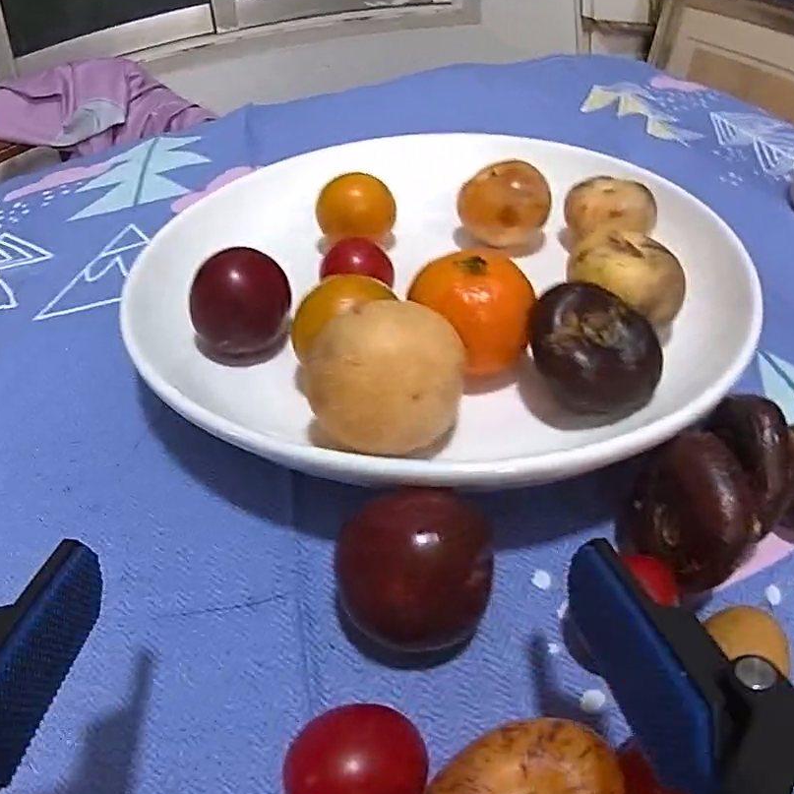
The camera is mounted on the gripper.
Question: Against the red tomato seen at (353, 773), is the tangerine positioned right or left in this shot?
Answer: right

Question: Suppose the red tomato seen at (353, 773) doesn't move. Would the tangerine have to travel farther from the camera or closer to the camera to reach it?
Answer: closer

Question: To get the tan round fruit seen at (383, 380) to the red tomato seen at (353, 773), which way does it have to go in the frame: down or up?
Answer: down

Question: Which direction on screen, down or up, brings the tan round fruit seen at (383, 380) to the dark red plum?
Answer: down

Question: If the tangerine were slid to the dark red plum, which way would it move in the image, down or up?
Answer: down

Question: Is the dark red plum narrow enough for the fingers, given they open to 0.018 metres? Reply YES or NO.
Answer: NO.

